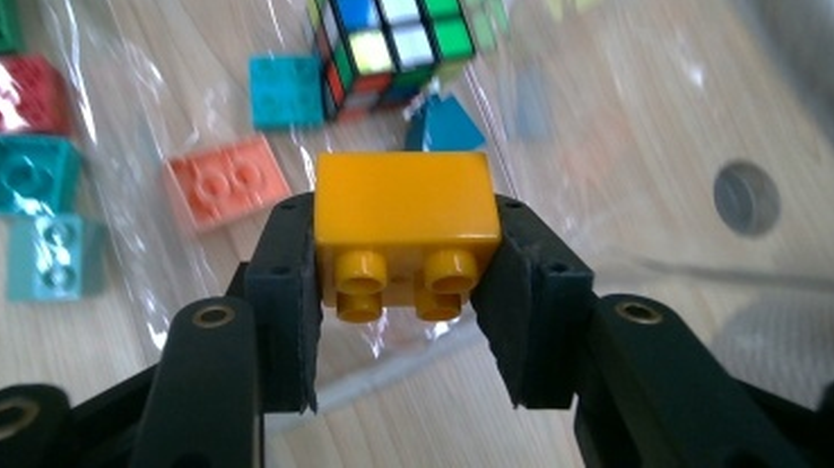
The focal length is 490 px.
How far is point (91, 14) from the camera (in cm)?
22.8
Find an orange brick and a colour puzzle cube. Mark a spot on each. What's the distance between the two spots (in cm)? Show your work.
Orange brick: pixel (222, 186), depth ≈ 20.5 cm
Colour puzzle cube: pixel (392, 21), depth ≈ 19.8 cm
Offset in the image plane ≈ 9.7 cm
Depth offset = 20.5 − 19.8 = 0.7 cm
Straight-line distance = √(offset in the image plane² + depth offset²) = √(9.7² + 0.7²) = 9.7 cm
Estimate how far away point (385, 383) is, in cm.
23.1
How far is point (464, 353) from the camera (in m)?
0.24
